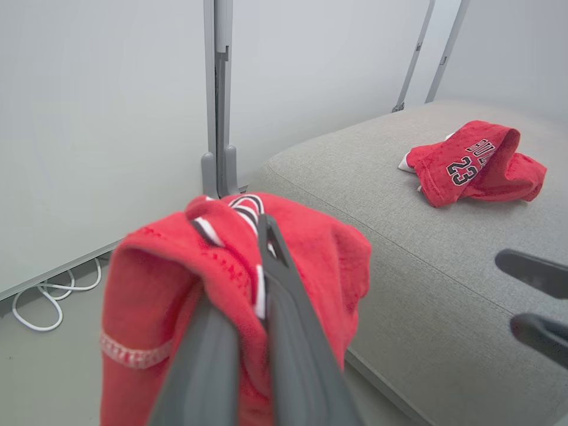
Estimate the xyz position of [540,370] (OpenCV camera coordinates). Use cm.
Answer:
(27.4, 16.9, 31.8)

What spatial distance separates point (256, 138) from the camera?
89.7cm

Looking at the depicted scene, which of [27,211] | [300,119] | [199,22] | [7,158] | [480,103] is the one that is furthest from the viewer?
[480,103]

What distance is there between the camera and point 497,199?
0.42 metres

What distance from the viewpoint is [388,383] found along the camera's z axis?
462 mm

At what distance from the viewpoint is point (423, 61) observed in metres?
1.39

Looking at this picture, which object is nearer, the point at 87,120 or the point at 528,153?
the point at 87,120

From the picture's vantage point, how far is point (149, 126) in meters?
0.62

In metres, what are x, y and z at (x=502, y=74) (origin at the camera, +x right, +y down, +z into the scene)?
(0.878, -0.559, 1.180)

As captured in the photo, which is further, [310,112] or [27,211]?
[310,112]

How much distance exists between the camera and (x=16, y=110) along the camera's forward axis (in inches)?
16.93

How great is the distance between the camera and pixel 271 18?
2.339ft

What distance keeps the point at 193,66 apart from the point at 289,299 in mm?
695

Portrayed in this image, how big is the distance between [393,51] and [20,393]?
62.37 inches

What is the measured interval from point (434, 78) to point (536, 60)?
1.258 ft

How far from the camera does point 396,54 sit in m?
1.26

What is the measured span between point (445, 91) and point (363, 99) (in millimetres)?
421
